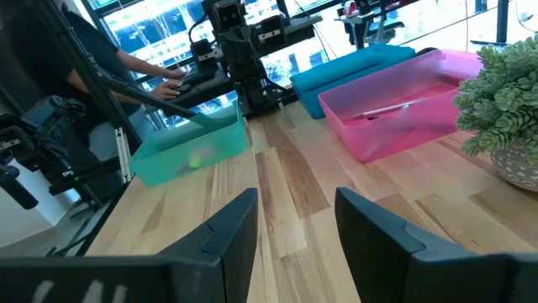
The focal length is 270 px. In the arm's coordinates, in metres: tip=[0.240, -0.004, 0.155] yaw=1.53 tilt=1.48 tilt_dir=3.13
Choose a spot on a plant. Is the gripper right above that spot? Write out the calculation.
Plant: at (496, 101)
Where the gripper would land: below the image
Offset right in the image ≈ 0.170 m
Offset up in the image ≈ 0.139 m
Image right, in the arm's axes = (cos(yaw), sin(yaw)) = (cos(1.53), sin(1.53)) = (0.041, 0.999)
Image up, in the arm's axes = (-sin(yaw), cos(yaw)) = (-0.999, 0.041)
Move = offset right * image right + offset up * image up = 0.170 * (0.041, 0.999) + 0.139 * (-0.999, 0.041) = (-0.132, 0.176) m
Target = tip + move = (0.240, -0.004) + (-0.132, 0.176) = (0.108, 0.172) m
Distance to move = sqrt((-0.132)^2 + 0.176^2) = 0.220 m
Lined up (within 0.02 m)? 0.220 >= 0.02, so no
